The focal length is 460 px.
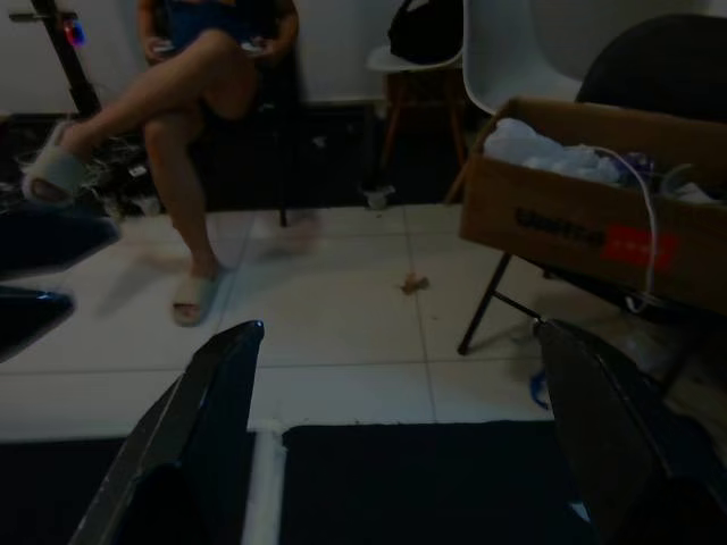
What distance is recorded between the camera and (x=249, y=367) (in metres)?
0.101

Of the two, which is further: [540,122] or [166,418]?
[540,122]

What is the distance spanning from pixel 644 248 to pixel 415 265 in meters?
0.767

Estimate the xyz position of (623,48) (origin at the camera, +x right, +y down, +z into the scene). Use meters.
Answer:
(0.507, -0.422, 0.905)

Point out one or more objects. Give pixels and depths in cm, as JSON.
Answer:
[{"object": "brown crumb", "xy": [411, 283], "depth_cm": 135.2}]

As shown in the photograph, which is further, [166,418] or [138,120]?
[138,120]

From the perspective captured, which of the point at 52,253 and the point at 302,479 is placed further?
the point at 302,479

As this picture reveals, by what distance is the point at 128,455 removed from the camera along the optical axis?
6.8 centimetres

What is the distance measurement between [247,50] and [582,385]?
4.871 ft

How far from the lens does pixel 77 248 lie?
19.5cm

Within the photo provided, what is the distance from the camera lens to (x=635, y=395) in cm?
7.6

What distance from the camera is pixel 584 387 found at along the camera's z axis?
3.45 inches

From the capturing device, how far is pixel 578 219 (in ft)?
2.403

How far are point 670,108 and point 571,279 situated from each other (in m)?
0.385

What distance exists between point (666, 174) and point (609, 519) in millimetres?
918

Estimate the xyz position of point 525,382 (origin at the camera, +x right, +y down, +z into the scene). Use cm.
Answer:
(37.2, 27.0, 106.3)

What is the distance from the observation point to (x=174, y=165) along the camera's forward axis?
1.161 m

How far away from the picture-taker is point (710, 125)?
81.7 centimetres
